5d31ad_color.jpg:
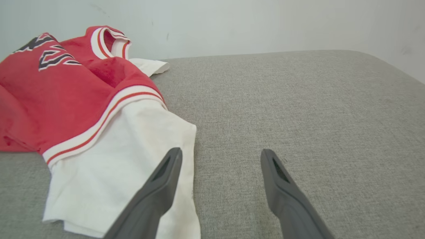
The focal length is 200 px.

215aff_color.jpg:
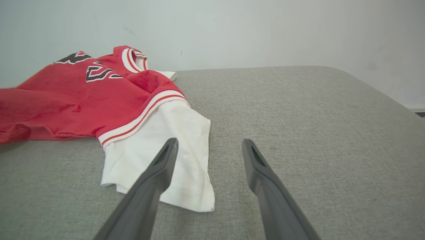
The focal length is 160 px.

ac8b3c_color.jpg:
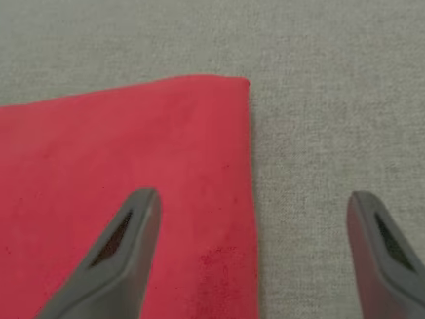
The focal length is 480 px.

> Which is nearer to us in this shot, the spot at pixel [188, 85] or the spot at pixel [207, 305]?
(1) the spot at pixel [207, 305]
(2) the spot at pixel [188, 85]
1
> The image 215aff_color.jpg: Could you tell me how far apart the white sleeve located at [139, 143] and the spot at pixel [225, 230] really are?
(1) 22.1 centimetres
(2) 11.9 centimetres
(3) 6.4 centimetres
2
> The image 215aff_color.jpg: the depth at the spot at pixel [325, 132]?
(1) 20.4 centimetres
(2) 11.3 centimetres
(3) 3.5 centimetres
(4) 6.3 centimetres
1
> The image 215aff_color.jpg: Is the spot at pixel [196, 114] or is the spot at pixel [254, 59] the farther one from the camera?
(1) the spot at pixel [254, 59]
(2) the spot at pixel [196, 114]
1
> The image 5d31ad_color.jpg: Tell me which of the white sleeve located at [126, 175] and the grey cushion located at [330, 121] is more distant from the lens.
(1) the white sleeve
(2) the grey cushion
2
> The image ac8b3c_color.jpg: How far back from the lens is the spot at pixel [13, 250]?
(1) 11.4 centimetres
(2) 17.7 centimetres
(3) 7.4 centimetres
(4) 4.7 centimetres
2
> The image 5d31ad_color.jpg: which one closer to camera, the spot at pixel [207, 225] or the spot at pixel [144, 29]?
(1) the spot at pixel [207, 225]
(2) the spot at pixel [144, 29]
1
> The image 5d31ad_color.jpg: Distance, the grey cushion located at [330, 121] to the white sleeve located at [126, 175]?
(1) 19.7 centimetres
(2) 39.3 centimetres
1
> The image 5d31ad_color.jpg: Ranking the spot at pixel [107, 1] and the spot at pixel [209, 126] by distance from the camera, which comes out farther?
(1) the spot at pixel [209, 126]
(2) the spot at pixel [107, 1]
2
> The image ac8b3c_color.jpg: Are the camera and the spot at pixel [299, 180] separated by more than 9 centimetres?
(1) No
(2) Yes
2
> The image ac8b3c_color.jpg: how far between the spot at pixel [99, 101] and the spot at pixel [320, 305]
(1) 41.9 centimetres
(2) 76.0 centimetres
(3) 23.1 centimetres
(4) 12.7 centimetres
4
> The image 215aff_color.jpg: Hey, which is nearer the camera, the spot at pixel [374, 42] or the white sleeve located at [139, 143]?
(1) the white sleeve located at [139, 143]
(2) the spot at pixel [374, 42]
1
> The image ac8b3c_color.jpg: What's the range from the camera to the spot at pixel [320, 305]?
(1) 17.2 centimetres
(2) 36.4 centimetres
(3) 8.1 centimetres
1
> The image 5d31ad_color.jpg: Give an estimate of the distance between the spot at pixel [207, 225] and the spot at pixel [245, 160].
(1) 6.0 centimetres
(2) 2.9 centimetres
1
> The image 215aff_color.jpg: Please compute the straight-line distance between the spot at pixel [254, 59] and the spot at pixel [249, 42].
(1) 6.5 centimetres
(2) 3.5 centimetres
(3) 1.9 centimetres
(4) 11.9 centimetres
1
